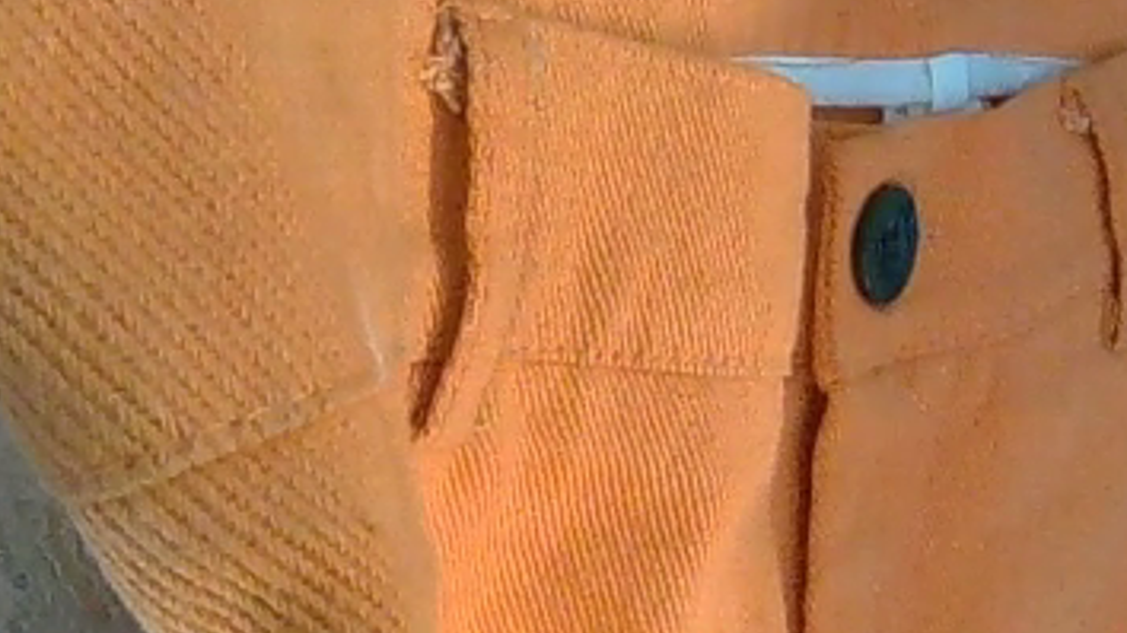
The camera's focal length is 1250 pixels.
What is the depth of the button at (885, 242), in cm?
20.8
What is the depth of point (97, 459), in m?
0.088
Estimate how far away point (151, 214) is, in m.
0.088
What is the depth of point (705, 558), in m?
0.180
